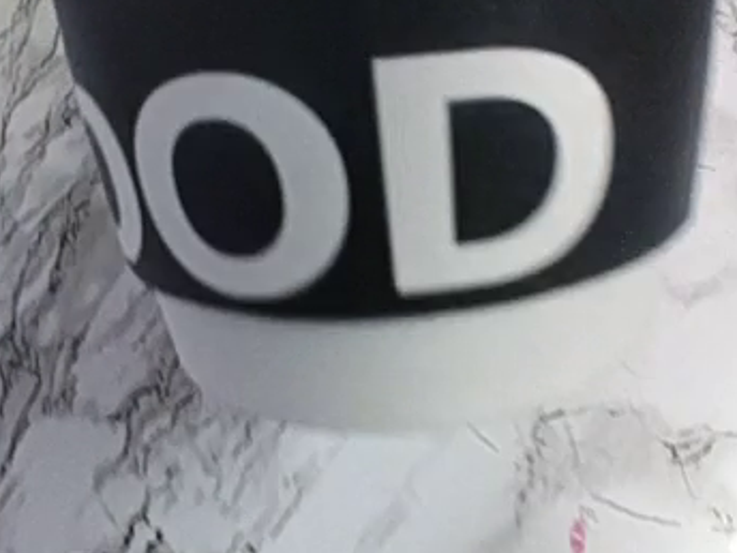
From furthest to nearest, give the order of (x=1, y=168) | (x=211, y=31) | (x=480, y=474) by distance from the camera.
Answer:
(x=1, y=168) → (x=480, y=474) → (x=211, y=31)

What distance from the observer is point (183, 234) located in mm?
67

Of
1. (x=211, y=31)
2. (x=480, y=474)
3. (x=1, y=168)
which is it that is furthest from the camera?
(x=1, y=168)

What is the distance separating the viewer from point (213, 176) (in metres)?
0.064

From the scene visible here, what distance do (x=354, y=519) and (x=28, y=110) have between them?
6.59 inches

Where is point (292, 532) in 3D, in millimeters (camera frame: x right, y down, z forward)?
(-18, 59, 160)

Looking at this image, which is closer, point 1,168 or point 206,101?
point 206,101

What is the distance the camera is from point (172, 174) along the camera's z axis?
65 mm

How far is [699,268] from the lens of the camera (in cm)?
18.1

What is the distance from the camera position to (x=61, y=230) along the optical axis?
19.9cm

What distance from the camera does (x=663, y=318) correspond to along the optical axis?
0.176 m

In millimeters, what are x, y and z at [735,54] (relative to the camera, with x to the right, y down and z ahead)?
(122, -75, 213)

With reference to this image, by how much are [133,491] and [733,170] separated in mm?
188

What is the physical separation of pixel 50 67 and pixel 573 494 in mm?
212

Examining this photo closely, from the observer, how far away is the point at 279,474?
166 millimetres

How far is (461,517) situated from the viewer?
0.523 feet

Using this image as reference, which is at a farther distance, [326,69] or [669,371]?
[669,371]

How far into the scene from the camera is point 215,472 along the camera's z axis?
0.168 meters

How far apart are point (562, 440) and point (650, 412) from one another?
0.024m

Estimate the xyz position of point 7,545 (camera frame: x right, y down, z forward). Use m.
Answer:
(-0.094, 0.068, 0.162)

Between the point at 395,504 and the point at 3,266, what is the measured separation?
0.430 feet

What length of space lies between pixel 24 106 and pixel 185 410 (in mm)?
124
